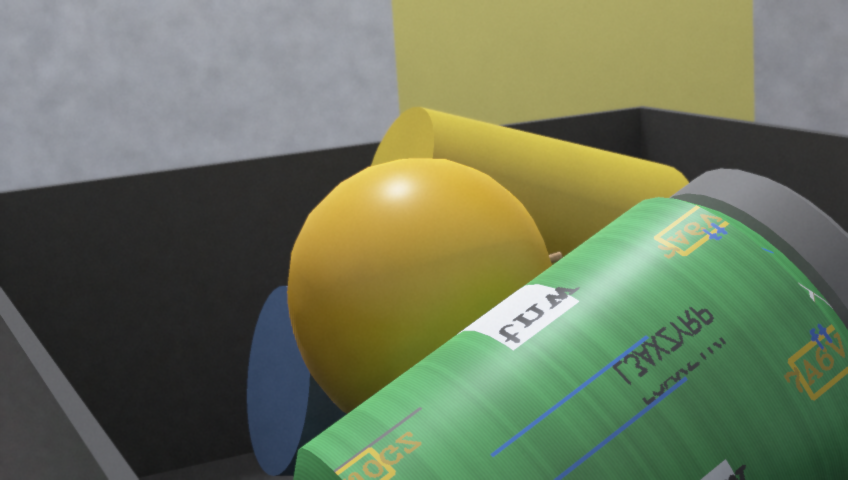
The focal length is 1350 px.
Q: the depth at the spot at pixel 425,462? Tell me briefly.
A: Around 27.0 cm.
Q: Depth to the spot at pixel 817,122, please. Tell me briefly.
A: Depth: 287.7 cm.
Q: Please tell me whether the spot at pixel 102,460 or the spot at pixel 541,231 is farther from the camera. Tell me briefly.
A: The spot at pixel 541,231 is deeper.
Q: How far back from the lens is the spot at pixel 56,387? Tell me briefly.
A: The spot at pixel 56,387 sits about 25.6 cm away.
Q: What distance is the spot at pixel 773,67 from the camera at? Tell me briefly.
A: Maybe 285.8 cm.
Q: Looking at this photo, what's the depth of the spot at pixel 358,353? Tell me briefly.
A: It's 35.5 cm away.
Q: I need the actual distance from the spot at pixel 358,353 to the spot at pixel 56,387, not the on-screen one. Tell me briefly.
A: roughly 11.2 cm
